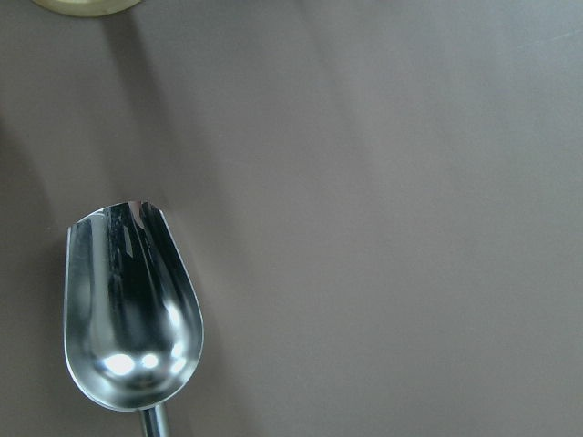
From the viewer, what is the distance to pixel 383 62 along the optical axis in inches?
13.49

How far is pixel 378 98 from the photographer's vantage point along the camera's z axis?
0.34m

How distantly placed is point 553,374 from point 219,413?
28.5cm

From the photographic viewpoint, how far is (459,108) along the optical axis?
13.71 inches

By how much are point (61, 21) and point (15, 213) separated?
153mm

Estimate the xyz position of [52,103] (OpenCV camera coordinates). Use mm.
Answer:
(-186, -88, 325)

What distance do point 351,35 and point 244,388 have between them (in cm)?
29.9

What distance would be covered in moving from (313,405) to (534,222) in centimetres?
24.0

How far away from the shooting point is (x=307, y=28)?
1.107 ft

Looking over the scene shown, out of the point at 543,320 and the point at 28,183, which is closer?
the point at 28,183

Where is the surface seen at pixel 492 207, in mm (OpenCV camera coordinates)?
(167, -8, 353)

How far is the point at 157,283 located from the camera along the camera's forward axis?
0.31m

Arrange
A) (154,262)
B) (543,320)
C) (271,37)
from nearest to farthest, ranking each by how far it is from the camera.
1. (154,262)
2. (271,37)
3. (543,320)

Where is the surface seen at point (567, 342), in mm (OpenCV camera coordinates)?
(237, 108, 362)

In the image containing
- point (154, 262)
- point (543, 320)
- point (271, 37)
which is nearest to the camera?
point (154, 262)

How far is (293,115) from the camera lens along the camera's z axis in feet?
1.11

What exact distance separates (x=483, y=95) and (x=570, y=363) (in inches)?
9.57

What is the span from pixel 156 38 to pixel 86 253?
174 millimetres

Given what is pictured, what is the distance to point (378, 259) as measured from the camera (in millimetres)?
347

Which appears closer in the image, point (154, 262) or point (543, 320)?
point (154, 262)

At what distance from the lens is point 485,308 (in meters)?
0.35

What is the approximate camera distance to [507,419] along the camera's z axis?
360 mm
